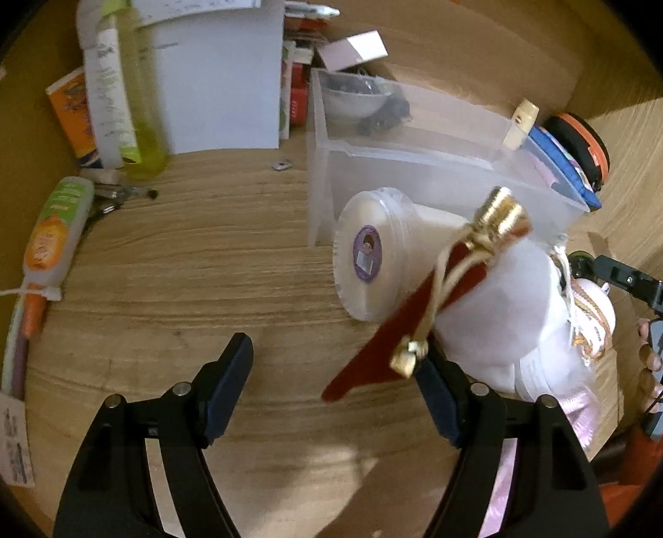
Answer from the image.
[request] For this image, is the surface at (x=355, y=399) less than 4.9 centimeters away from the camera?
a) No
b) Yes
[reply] a) No
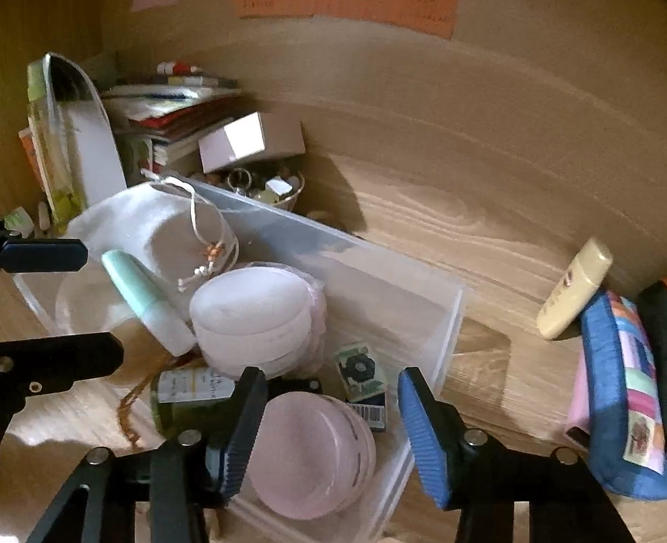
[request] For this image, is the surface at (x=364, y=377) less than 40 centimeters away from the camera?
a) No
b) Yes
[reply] b) Yes
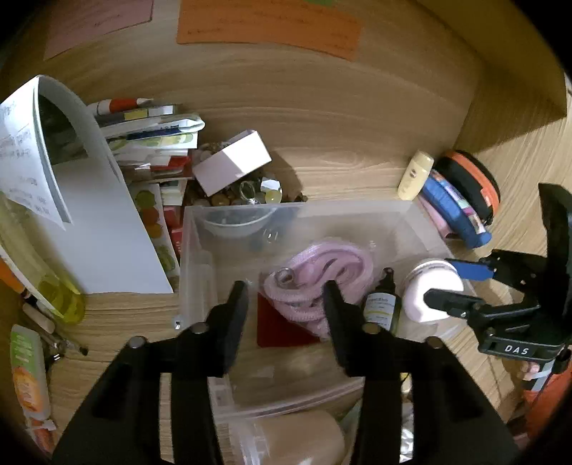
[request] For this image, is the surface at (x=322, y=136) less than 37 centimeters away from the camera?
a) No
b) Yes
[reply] b) Yes
